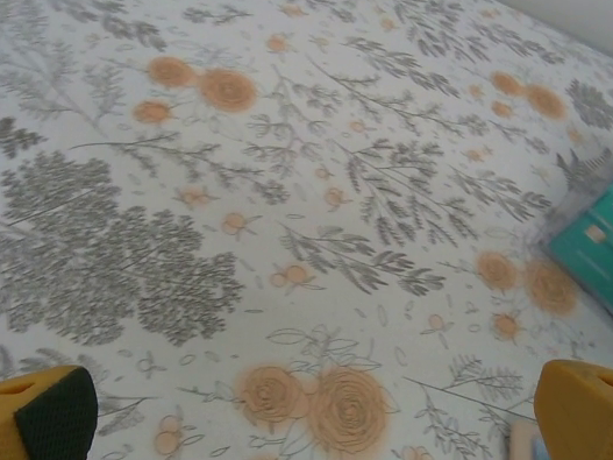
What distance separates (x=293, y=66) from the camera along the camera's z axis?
1.141ft

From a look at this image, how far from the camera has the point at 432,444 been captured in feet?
0.799

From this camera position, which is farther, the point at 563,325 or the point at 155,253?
the point at 563,325

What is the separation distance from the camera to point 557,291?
0.315 m

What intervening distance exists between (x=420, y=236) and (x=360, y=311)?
72mm

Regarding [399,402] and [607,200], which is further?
[607,200]

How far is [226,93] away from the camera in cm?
31.7

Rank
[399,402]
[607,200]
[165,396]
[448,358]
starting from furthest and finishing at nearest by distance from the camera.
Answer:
[607,200], [448,358], [399,402], [165,396]

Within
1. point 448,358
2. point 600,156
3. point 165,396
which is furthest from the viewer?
point 600,156

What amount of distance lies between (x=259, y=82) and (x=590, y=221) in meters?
0.247

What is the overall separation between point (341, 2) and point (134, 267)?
0.985ft

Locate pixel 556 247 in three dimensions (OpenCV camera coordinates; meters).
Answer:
(0.174, 0.012, 0.318)

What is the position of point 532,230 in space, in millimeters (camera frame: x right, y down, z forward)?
(166, 0, 337)

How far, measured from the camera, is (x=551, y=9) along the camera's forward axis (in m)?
0.528

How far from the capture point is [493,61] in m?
0.426

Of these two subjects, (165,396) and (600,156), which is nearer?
(165,396)

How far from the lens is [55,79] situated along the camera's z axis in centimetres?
28.4

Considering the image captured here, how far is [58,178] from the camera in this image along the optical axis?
10.02 inches

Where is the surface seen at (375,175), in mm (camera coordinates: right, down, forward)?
(48, -38, 319)

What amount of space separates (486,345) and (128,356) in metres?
0.205

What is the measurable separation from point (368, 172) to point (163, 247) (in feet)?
0.482

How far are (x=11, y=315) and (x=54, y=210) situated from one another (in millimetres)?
59

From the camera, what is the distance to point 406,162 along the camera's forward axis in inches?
13.12
